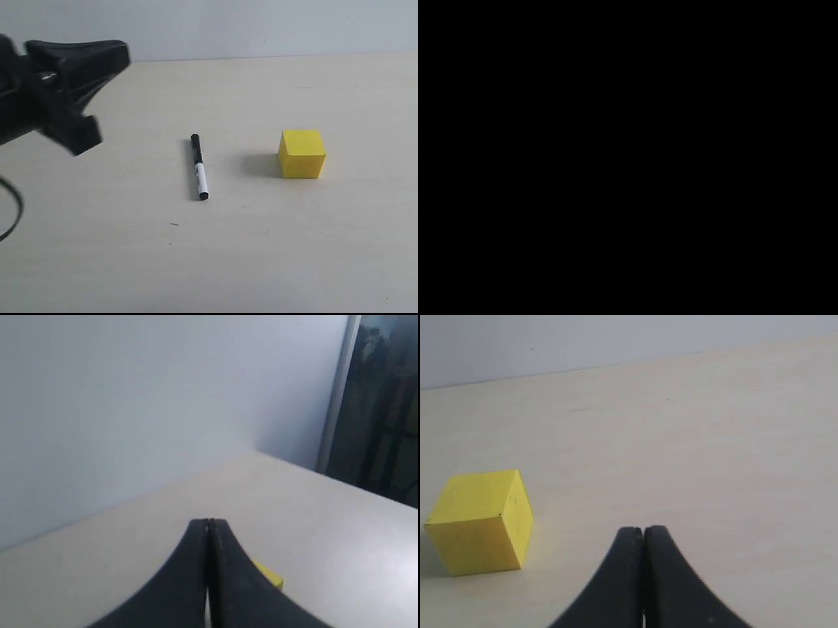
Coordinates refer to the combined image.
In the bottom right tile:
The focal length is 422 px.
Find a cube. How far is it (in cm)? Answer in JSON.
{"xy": [480, 522], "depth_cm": 30.7}
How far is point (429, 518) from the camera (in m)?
0.312
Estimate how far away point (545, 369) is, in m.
0.659
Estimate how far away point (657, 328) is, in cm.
63.6
